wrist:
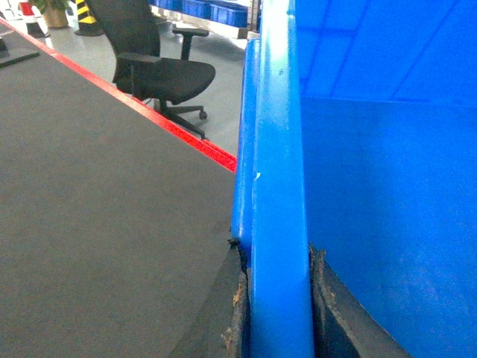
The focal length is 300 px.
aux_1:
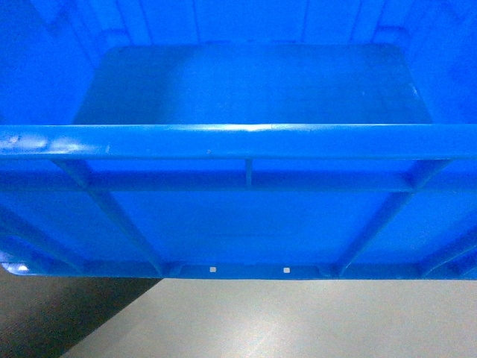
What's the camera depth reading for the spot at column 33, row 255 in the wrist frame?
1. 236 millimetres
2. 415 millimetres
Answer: 2
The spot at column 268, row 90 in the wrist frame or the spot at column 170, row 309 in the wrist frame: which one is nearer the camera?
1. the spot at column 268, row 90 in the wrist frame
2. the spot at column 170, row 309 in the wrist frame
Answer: 1
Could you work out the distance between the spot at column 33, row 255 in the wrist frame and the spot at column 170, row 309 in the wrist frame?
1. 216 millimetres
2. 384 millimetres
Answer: 1
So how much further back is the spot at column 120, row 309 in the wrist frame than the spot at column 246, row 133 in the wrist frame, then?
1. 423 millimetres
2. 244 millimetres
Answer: 2
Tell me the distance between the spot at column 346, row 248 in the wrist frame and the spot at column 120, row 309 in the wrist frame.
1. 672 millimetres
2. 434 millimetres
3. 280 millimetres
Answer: 3
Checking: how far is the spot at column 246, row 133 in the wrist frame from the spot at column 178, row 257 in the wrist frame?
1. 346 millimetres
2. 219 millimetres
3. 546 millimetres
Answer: 1
